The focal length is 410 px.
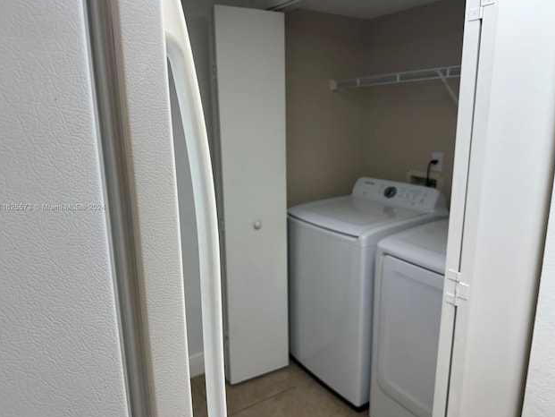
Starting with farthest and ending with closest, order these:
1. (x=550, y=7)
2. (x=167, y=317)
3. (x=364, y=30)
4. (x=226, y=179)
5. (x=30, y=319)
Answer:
1. (x=364, y=30)
2. (x=226, y=179)
3. (x=550, y=7)
4. (x=167, y=317)
5. (x=30, y=319)

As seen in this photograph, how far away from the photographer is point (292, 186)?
8.65ft

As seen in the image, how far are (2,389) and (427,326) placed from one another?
1.60 metres

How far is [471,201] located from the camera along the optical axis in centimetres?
117

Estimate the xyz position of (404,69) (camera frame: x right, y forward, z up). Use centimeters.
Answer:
(77, 252, 84)

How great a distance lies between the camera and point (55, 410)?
50 centimetres

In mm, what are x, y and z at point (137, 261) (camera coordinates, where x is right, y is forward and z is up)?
(-184, 543, -70)

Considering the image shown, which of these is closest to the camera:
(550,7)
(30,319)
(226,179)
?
(30,319)

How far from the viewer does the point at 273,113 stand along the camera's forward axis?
216cm

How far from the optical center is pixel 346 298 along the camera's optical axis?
6.84 ft

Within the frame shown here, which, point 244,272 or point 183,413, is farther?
point 244,272

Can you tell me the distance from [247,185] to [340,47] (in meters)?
1.17

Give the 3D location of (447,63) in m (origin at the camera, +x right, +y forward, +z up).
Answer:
(0.93, 2.26, 0.79)

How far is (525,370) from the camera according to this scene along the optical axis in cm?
117

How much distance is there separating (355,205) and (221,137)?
93 centimetres

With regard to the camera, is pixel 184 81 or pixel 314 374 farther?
pixel 314 374

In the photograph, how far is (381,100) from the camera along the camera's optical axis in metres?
2.71

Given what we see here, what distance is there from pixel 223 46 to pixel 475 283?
59.0 inches

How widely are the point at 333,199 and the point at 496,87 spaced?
1.59 m

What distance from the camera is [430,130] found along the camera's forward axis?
95.2 inches

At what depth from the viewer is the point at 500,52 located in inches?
41.5

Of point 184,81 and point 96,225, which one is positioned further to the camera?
point 184,81

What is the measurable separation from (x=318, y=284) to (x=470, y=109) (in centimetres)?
135
